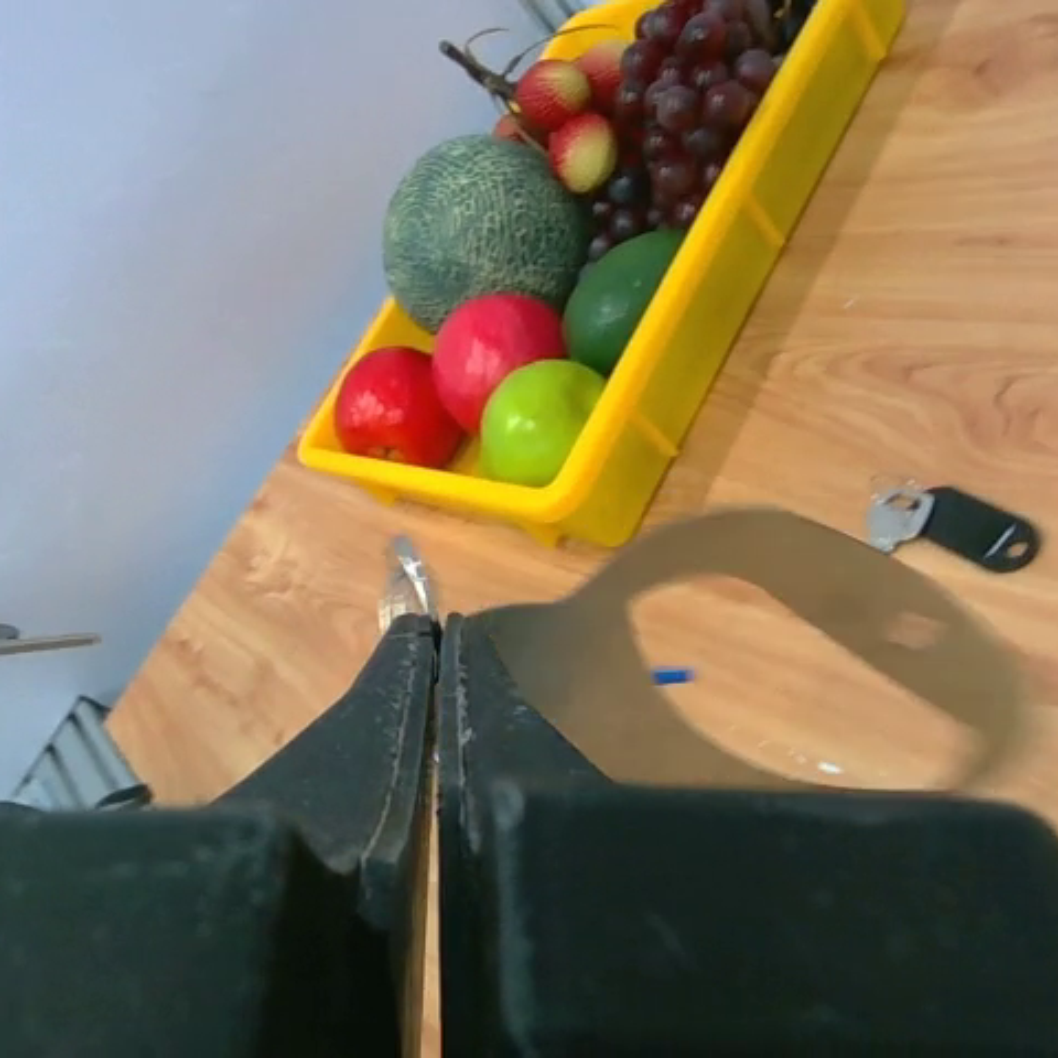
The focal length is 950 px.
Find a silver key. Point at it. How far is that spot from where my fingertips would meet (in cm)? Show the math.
Where the fingertips would meet: pixel (400, 638), depth ≈ 14.9 cm
Silver key: pixel (898, 505), depth ≈ 35.6 cm
Ahead = object depth − fingertip depth = 35.6 − 14.9 = 20.7 cm
Right of the fingertips ≈ 18.0 cm
Down from the fingertips ≈ -2.5 cm
Distance = √(ahead² + right² + down²) = √(20.7² + 18.0² + (-2.5)²) = 27.5 cm
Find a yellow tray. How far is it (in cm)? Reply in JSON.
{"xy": [594, 505], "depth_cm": 41.9}
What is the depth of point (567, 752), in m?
0.091
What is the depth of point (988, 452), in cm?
34.3
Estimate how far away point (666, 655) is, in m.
0.395
